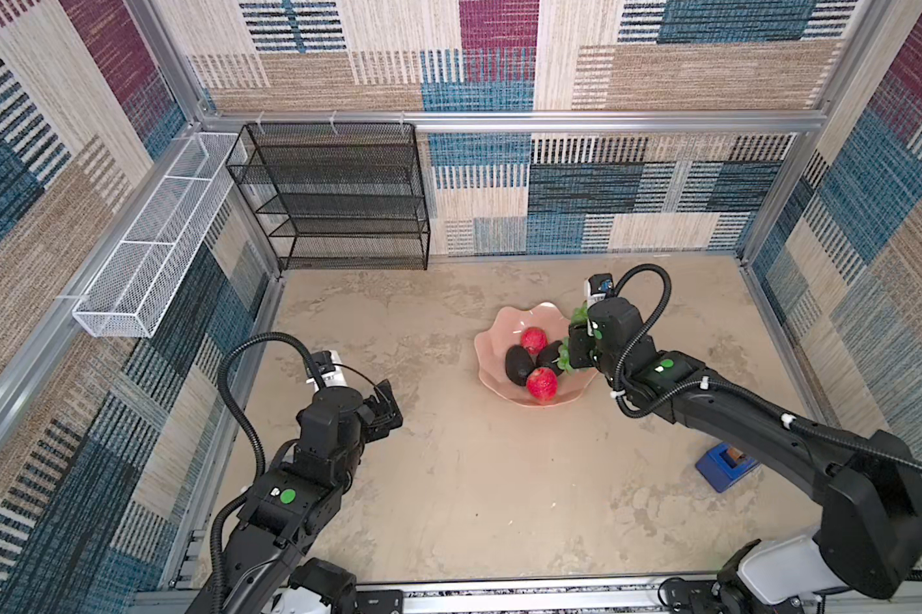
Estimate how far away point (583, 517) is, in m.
0.846
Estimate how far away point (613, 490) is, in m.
0.870
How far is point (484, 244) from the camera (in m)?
1.249
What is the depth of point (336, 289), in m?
1.185
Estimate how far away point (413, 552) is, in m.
0.810
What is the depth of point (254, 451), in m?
0.584
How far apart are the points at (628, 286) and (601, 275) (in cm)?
4.9
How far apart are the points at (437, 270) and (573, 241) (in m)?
0.350
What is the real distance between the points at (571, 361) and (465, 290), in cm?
46.0
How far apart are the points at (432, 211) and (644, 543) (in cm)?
81.1
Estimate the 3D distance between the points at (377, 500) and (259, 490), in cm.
37.6
